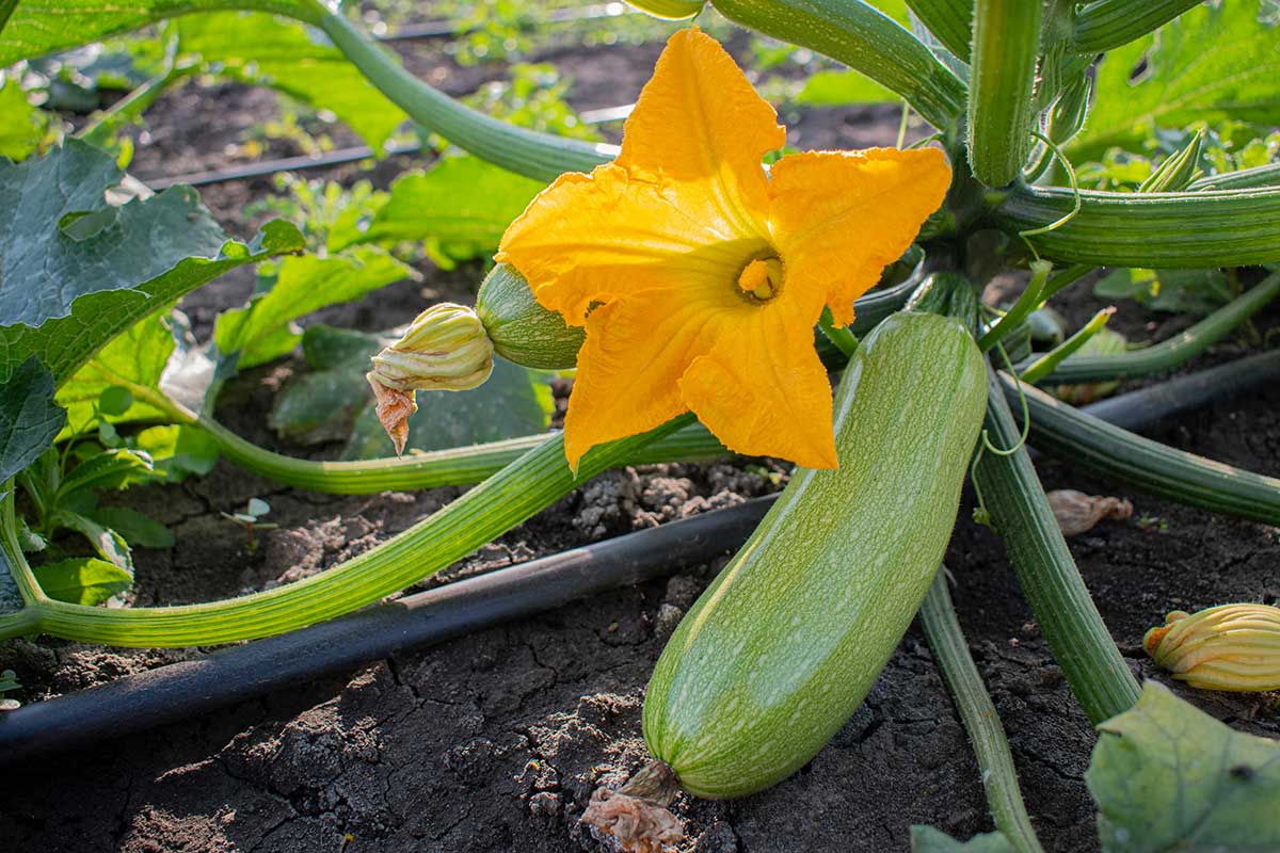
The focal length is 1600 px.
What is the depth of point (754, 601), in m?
0.536
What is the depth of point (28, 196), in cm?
69.7
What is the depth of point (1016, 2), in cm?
51.0
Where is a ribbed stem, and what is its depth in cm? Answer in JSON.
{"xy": [356, 573], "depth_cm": 59.7}
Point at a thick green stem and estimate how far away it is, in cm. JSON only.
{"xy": [1049, 570], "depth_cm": 58.4}
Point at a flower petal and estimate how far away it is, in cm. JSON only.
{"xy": [617, 242], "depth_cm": 53.6}
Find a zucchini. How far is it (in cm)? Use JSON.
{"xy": [825, 569], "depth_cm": 53.7}
